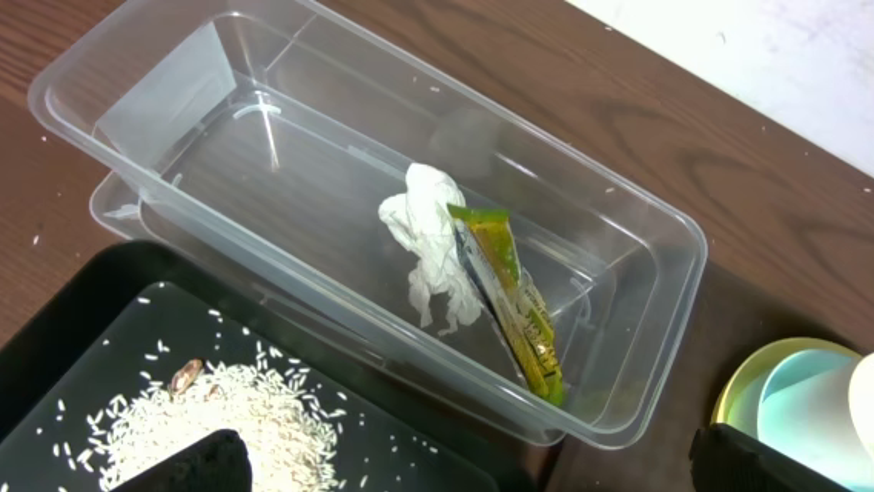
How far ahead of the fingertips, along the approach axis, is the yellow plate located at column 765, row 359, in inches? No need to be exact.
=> 8 inches.
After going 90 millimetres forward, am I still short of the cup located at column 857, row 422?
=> Yep.
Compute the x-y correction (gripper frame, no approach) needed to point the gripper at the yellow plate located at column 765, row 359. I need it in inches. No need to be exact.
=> 8 inches right and 5 inches down.
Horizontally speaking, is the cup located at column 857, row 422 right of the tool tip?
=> Yep.
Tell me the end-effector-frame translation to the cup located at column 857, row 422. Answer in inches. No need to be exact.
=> 8 inches right, 4 inches down and 5 inches forward.
